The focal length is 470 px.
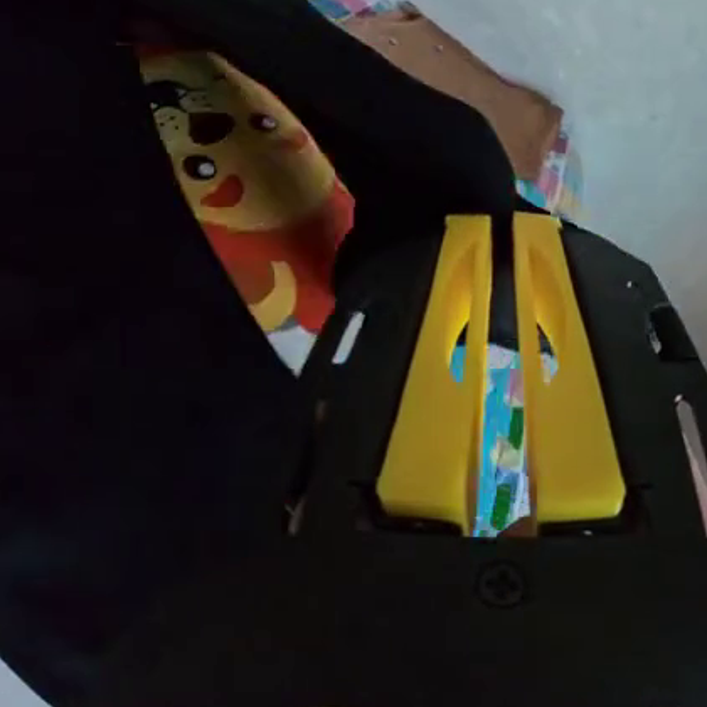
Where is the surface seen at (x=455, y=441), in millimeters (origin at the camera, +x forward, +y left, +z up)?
(71, -15, -14)

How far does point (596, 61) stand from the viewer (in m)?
0.793

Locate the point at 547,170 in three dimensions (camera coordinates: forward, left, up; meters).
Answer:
(0.758, -0.344, 0.323)

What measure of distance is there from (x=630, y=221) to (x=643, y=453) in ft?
4.136

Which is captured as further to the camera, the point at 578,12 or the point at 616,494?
the point at 578,12

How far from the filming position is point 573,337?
0.078 meters

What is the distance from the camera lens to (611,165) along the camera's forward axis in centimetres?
97.0

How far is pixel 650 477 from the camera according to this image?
59mm

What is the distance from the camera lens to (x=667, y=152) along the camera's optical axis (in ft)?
2.875

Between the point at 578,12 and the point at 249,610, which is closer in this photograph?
the point at 249,610

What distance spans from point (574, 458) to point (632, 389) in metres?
0.016

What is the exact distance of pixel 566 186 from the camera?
0.792m

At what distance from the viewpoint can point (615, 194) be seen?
1.024 meters

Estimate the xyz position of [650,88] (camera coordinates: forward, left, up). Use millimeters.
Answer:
(782, -640, 569)

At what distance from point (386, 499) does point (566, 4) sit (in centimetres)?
106.9

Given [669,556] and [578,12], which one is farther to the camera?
[578,12]

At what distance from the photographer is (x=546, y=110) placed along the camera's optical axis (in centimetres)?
87.5

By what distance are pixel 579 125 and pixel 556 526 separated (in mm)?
1136

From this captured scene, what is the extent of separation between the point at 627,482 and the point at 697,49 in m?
1.105

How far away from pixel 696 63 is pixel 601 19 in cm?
24.1

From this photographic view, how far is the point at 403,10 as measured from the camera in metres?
0.862
